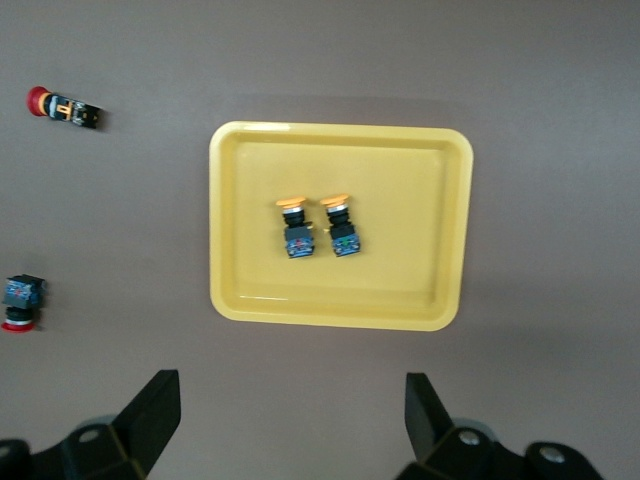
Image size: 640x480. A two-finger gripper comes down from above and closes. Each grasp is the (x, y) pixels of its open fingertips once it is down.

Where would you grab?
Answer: [[321, 229], [360, 219]]

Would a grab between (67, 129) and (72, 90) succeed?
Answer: Yes

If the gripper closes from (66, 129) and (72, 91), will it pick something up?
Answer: Yes

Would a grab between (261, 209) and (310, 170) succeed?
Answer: No

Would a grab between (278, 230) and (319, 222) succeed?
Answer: Yes

